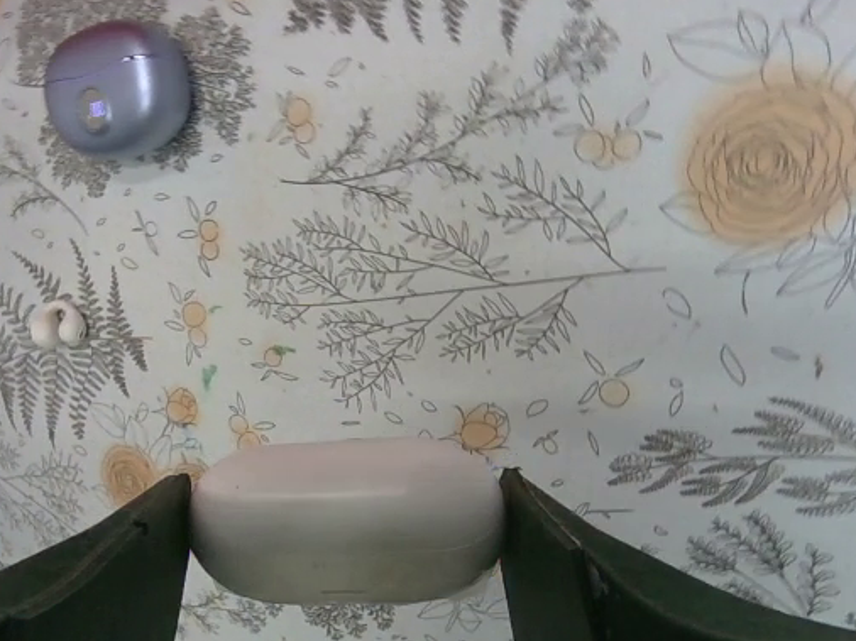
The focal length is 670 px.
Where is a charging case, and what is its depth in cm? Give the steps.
Location: (347, 520)
Endpoints: (191, 524), (502, 519)
Apparent span = sqrt((502 - 191)**2 + (524 - 519)**2) = 311 px
Actual span ~ 6.1 cm
Distance = focal length * actual span / apparent span = 670 * 6.1 / 311 = 13.1 cm
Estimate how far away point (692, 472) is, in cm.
21.0
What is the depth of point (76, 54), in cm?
24.9
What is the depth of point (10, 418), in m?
0.362
